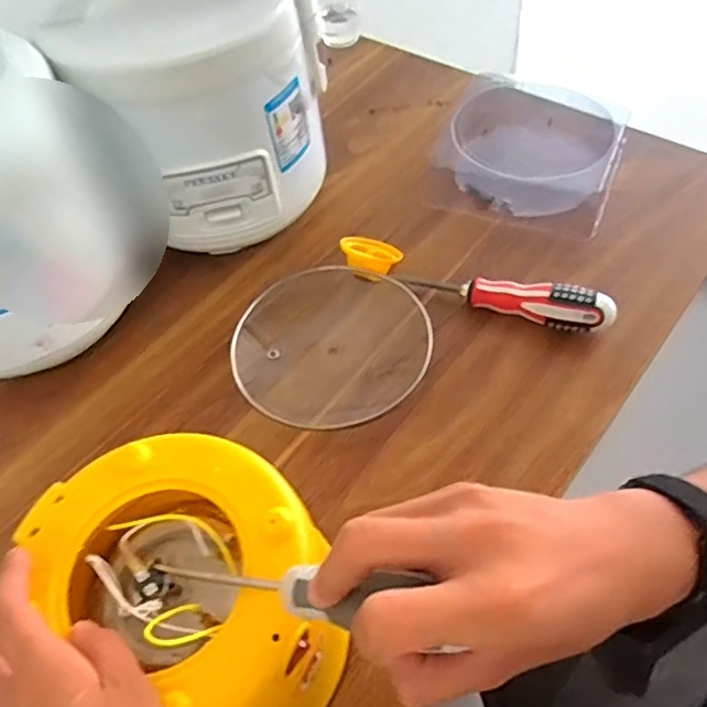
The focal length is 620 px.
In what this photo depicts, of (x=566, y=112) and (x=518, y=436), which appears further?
(x=566, y=112)

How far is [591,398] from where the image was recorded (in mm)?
475

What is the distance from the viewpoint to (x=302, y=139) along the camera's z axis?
1.767 feet

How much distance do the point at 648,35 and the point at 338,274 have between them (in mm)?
848

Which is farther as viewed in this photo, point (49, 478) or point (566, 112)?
point (566, 112)

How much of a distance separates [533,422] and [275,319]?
8.89 inches

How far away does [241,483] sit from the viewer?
1.058 feet

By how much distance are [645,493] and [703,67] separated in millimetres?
1070

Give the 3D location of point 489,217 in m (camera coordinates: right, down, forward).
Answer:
(0.131, -0.131, 0.594)

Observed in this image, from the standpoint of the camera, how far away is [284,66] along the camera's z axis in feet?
1.600

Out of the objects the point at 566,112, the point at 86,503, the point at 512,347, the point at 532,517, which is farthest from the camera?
the point at 566,112

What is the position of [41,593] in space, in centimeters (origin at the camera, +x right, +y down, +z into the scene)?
(-15.3, 11.7, 30.1)

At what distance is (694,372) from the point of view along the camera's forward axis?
1.497m

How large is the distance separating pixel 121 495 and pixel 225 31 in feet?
1.142

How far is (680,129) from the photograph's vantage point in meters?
1.204

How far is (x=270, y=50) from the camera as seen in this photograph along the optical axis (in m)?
0.473

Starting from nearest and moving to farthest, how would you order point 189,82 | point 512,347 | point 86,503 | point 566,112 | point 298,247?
point 86,503 → point 189,82 → point 512,347 → point 298,247 → point 566,112

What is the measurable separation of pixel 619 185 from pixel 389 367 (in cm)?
31.8

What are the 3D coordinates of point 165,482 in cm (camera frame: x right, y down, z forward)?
(-10.1, 6.9, 33.0)

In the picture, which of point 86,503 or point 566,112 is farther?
point 566,112

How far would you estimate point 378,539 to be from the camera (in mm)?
220

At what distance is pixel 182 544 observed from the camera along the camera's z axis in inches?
13.69

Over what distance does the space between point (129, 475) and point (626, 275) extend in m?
0.427
